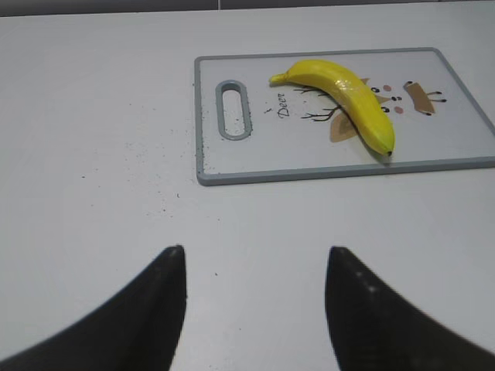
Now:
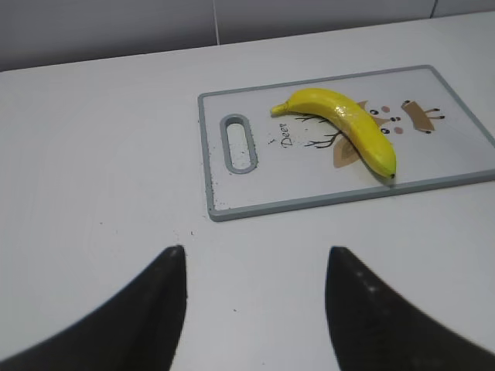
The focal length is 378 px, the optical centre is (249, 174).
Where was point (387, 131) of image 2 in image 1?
[387, 110]
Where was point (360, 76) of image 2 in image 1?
[364, 53]
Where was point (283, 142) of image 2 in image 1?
[280, 112]
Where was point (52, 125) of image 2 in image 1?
[38, 75]
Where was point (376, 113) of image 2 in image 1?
[377, 91]
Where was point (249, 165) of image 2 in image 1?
[243, 132]
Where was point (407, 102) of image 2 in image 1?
[410, 83]
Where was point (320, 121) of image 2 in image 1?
[319, 95]
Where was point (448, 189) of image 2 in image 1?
[445, 172]
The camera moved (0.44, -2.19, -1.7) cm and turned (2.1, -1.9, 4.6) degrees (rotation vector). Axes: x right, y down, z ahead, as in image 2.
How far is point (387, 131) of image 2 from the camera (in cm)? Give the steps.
Match in image 1: (387, 110)
Lens distortion: small
With the camera's turn undone = (387, 110) rotated by (-2.1, 1.9, -4.6) degrees = (395, 112)
Disparity in y = 112 − 131 = -19 px
Pixels from centre = 112 − 174 = -62 px
Depth = (focal length × move down − pixels from centre × move ahead) ÷ disparity = (378 × (-2.19) − (-62) × (-1.7)) ÷ (-19) = (-827.82 − 105.4) ÷ (-19) = -933.22 ÷ (-19) = 49.1 cm
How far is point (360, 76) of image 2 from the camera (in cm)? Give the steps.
Match in image 1: (364, 53)
Lens distortion: small
With the camera's turn undone = (364, 53) rotated by (-2.1, 1.9, -4.6) degrees = (367, 58)
Disparity in y = 58 − 76 = -18 px
Pixels from centre = 58 − 174 = -116 px
Depth = (focal length × move down − pixels from centre × move ahead) ÷ disparity = (378 × (-2.19) − (-116) × (-1.7)) ÷ (-18) = (-827.82 − 197.2) ÷ (-18) = -1025.02 ÷ (-18) = 56.9 cm
